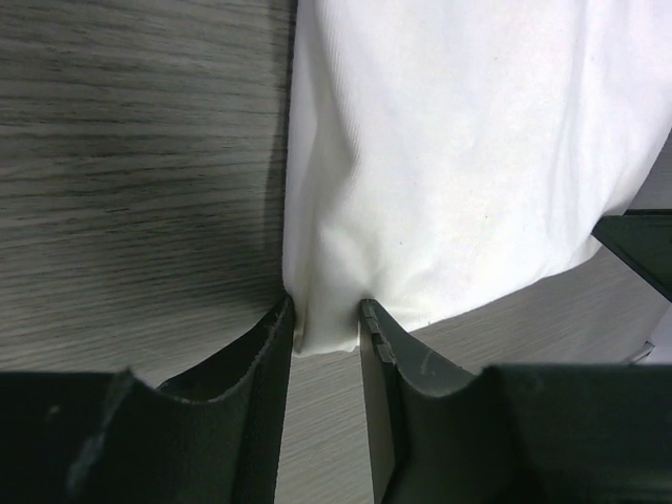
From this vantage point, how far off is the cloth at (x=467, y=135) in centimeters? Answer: roughly 13.9 centimetres
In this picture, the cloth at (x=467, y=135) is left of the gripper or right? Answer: right
